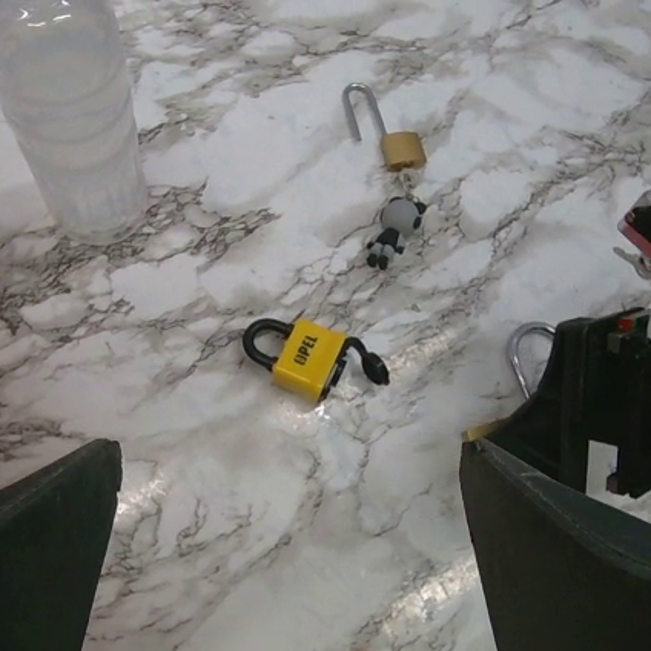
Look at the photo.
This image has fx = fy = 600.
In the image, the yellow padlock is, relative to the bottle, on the right.
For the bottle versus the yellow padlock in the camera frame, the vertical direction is up.
